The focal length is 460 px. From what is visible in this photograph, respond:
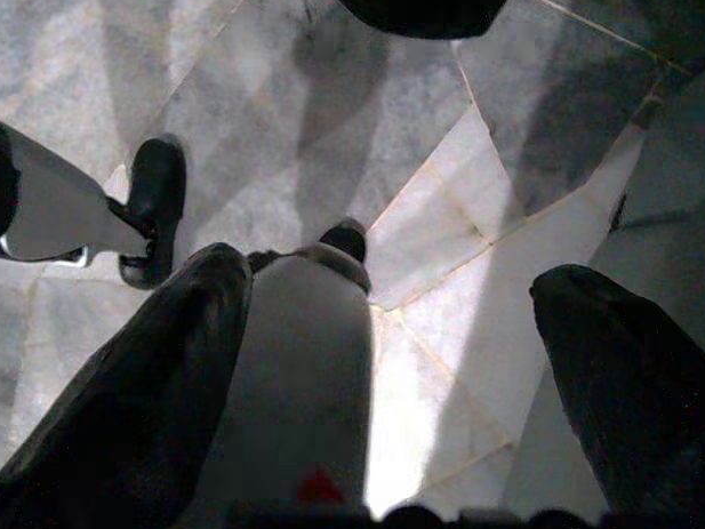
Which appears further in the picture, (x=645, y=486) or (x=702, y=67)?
(x=702, y=67)

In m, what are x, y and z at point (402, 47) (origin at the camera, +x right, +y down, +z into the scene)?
(0.062, -0.267, 0.563)

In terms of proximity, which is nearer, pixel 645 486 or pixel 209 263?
pixel 645 486

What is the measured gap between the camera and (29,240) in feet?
1.062

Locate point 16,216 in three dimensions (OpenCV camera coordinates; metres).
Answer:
(-0.223, -0.032, 0.305)

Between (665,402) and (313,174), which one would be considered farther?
(313,174)

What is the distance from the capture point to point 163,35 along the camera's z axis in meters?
0.572

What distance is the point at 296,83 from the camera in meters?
0.574

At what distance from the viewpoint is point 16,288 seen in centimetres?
62.0

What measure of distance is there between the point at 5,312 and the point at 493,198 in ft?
2.178

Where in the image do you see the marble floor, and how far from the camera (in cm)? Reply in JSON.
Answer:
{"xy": [445, 273], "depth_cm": 59.6}

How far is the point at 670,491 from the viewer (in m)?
0.062

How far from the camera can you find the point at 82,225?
38.9cm

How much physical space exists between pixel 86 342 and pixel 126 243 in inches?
9.10

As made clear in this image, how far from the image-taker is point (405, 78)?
1.864ft

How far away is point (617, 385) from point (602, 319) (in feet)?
0.036

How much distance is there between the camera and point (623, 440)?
0.230 ft

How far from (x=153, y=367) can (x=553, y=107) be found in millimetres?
607
